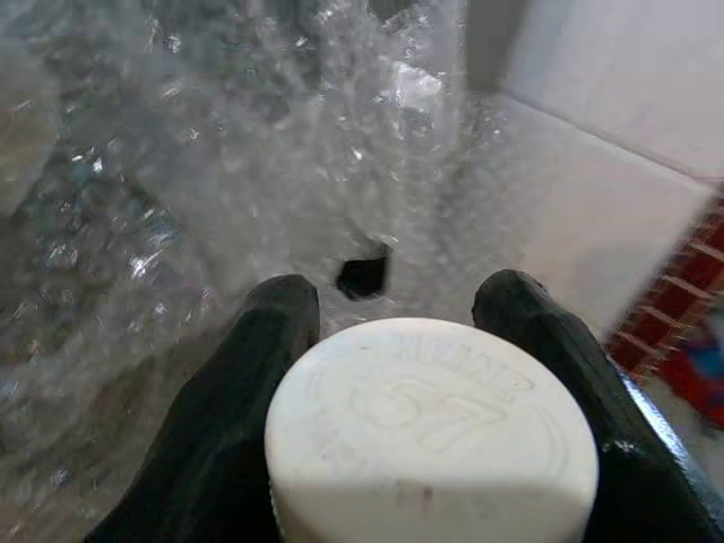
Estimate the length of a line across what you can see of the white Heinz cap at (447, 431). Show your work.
Physical size ≈ 4.1 cm
Opposite edges: (266, 431), (589, 431)
Apparent size = 589 - 266 = 323 px
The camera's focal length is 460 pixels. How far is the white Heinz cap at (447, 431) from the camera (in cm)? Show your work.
Depth = focal length × physical size / apparent size = 460 × 4.1 / 323 = 5.8 cm
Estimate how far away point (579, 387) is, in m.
0.064
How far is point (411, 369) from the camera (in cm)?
6.4
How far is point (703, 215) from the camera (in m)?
0.518
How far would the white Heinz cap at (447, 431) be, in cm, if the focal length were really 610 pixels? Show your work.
Depth = focal length × physical size / apparent size = 610 × 4.1 / 323 = 7.7 cm
